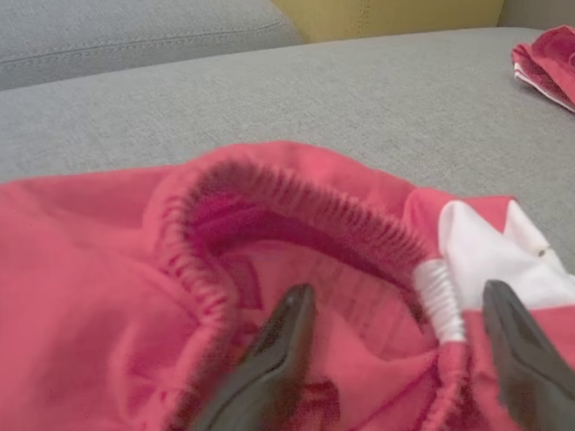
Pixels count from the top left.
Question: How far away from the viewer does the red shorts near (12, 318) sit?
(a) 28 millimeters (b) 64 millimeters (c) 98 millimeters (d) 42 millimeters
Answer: c

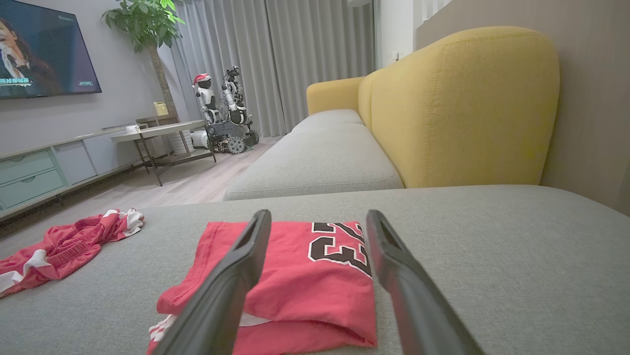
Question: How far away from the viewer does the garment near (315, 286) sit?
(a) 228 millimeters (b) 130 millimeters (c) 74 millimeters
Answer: a

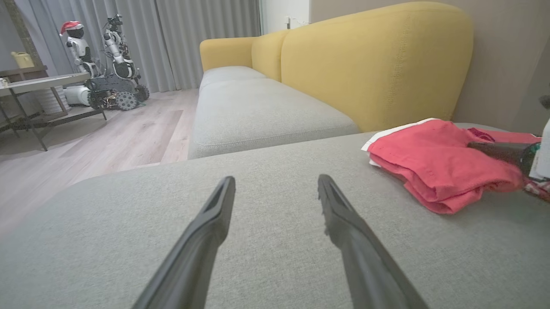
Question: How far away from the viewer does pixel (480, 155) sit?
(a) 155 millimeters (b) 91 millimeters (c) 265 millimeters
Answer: c

